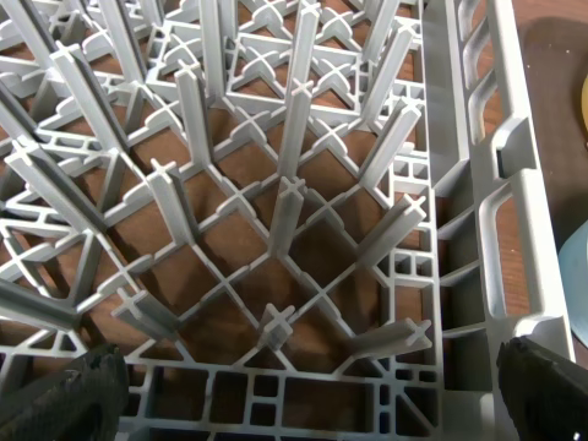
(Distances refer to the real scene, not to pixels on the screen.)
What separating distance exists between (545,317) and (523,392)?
86mm

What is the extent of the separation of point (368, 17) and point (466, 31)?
0.313ft

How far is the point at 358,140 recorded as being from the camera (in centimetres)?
29.0

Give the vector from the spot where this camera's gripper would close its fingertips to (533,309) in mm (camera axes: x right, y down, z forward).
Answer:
(96, 2, 63)

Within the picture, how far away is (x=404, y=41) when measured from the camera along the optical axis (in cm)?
21.6

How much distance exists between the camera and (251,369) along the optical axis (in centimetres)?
21.6

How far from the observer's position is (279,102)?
11.14 inches

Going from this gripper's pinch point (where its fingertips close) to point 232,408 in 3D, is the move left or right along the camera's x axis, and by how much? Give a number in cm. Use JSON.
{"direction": "left", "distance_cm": 3.6}

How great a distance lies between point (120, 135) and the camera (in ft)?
0.805

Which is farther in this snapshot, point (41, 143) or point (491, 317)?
point (41, 143)

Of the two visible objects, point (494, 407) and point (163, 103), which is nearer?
point (494, 407)

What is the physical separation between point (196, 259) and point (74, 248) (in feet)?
0.235

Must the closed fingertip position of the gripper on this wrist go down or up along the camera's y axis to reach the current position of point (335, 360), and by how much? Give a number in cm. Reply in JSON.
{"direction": "down", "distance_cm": 4.8}

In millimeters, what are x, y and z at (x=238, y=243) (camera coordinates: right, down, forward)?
(-35, 14, 251)

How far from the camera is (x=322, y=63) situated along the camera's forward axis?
29.9 centimetres

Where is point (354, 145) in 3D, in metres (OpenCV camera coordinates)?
(0.044, -0.055, 0.288)

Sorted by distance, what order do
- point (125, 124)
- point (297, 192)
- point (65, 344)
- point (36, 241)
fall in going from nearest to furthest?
point (297, 192) < point (65, 344) < point (36, 241) < point (125, 124)

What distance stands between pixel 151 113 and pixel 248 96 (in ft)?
0.221

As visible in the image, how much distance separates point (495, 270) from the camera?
197mm

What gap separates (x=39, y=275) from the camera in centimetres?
22.6

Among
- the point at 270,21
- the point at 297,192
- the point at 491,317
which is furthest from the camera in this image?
the point at 270,21

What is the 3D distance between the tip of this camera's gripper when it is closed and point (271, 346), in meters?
0.118

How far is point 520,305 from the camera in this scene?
0.256 m

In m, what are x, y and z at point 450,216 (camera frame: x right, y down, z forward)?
(0.103, -0.003, 0.259)

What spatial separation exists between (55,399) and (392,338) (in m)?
0.131

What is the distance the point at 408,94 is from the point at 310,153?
92mm

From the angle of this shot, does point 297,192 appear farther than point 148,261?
No
